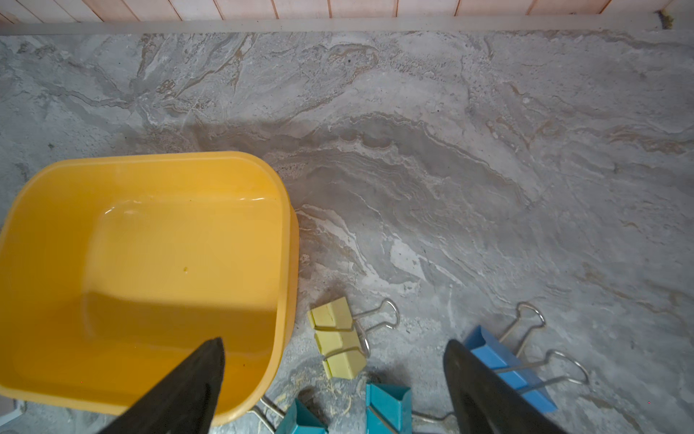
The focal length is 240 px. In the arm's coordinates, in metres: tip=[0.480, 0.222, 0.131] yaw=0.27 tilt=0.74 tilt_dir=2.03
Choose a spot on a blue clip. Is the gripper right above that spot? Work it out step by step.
Blue clip: pixel (503, 364)
Where the gripper would land: (357, 315)
Error right in the image ≈ 0.099 m
Error up in the image ≈ -0.023 m
Image right, in the arm's axes = (cos(yaw), sin(yaw)) = (cos(0.27), sin(0.27)) = (0.964, 0.267)
Image up, in the arm's axes = (-sin(yaw), cos(yaw)) = (-0.267, 0.964)
Move = error right × image right + error up × image up = 0.099 × (0.964, 0.267) + (-0.023) × (-0.267, 0.964) = (0.102, 0.004) m
Goal = tip + move = (0.480, 0.222) + (0.102, 0.004) = (0.582, 0.226) m
Length of the move = √(0.102² + 0.004²) = 0.102 m
Lined up (within 0.02 m)? 0.102 ≥ 0.02, so no
